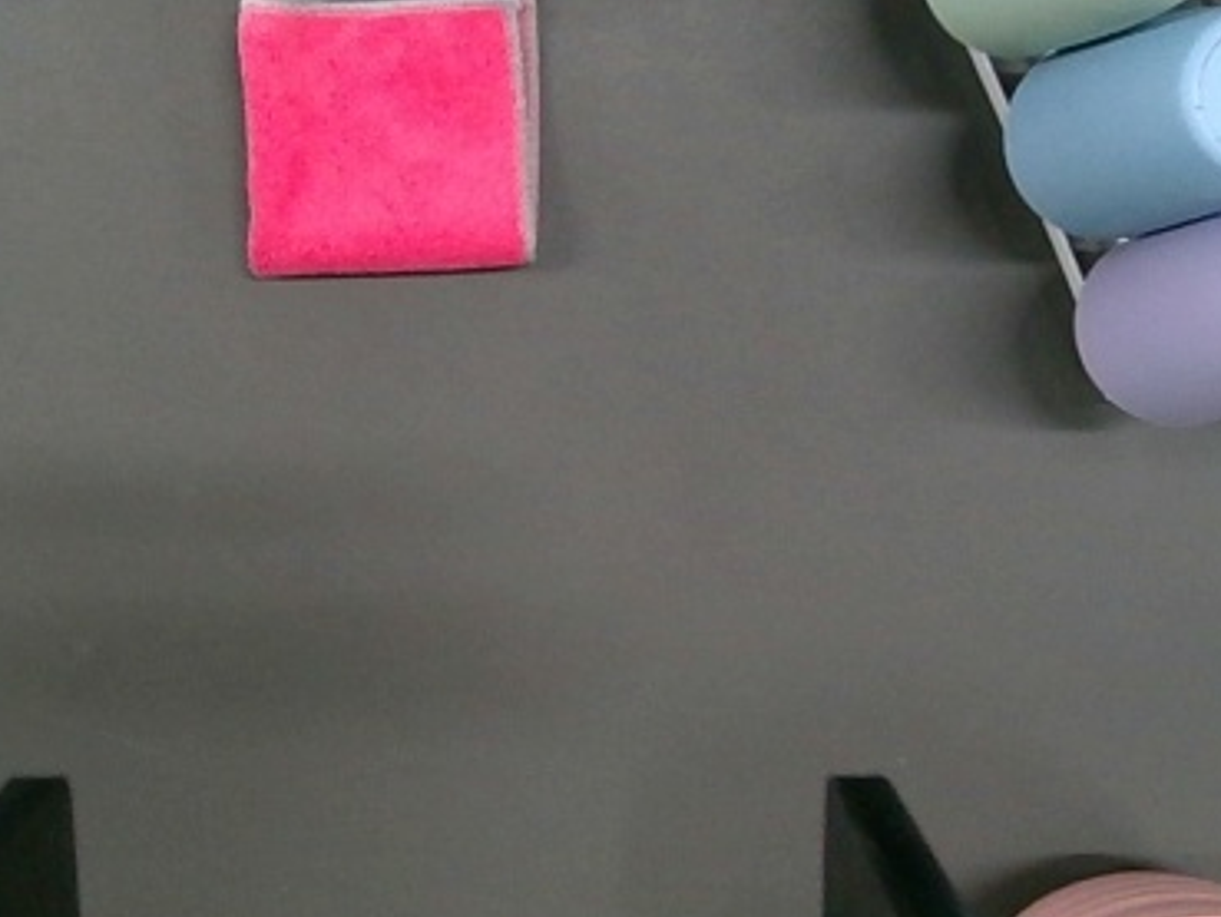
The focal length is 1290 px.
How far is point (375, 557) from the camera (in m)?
0.582
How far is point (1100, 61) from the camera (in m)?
0.427
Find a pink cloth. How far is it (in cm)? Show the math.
Pixel: (385, 100)
Opposite edges: (245, 131), (533, 122)
Apparent size = sqrt((533 - 245)^2 + (131 - 122)^2) = 288 px
True size ≈ 11.8 cm
Distance from the camera = focal length * true size / apparent size = 1290 * 11.8 / 288 = 52.9 cm
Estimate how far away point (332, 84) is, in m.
0.523
